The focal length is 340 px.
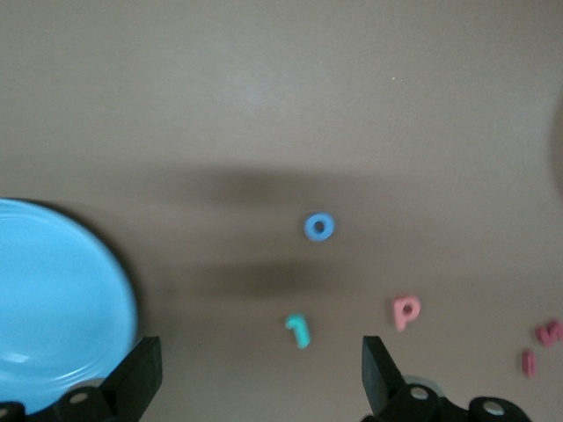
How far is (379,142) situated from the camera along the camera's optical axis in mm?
296

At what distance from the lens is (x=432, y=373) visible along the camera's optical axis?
1.168 ft

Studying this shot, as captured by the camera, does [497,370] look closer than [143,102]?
No

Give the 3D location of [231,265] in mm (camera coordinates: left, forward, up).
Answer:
(48, 311, -46)

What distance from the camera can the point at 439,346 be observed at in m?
0.349

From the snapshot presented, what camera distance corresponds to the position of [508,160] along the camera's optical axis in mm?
308

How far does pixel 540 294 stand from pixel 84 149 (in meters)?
0.450

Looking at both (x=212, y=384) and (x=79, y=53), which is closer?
(x=79, y=53)

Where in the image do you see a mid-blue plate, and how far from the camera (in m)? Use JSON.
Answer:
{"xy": [54, 299], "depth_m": 0.298}

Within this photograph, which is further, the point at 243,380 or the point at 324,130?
the point at 243,380

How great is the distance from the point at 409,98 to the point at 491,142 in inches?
3.45

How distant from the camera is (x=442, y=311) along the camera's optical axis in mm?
340

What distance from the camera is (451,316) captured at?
34.2 cm

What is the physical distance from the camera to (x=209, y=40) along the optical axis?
0.266 m

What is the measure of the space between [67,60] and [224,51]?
0.398 ft

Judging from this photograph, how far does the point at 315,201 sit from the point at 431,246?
121mm

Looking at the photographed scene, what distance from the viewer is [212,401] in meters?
0.342

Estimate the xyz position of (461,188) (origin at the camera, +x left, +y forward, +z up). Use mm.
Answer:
(-163, 311, 24)
